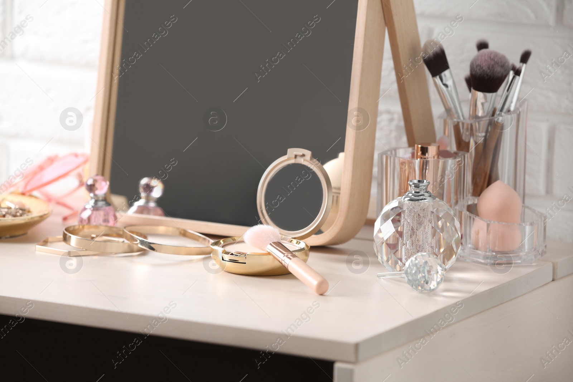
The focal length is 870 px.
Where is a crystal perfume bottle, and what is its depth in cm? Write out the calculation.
Position in the image: (417, 228)
Opposite edges: (374, 243), (454, 214)
Apparent size = sqrt((454 - 374)^2 + (243 - 214)^2) = 85 px
Actual size ≈ 6.3 cm
Distance = focal length * actual size / apparent size = 870 * 6.3 / 85 = 64.5 cm
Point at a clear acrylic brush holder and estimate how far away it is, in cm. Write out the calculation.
Position in the image: (492, 148)
Opposite edges: (442, 113), (524, 180)
Apparent size = sqrt((524 - 442)^2 + (180 - 113)^2) = 106 px
Actual size ≈ 8.7 cm
Distance = focal length * actual size / apparent size = 870 * 8.7 / 106 = 71.4 cm
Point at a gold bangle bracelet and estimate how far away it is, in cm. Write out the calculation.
Position in the image: (170, 231)
Opposite edges: (125, 231), (210, 247)
Apparent size = sqrt((210 - 125)^2 + (247 - 231)^2) = 86 px
Actual size ≈ 7.2 cm
Distance = focal length * actual size / apparent size = 870 * 7.2 / 86 = 72.8 cm
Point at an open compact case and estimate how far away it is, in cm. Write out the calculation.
Position in the image: (283, 211)
Opposite edges: (238, 273), (319, 163)
Apparent size = sqrt((319 - 238)^2 + (273 - 163)^2) = 137 px
Actual size ≈ 11.2 cm
Distance = focal length * actual size / apparent size = 870 * 11.2 / 137 = 71.1 cm
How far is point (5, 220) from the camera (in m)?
0.707
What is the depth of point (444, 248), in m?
0.643
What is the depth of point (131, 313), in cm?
55.6
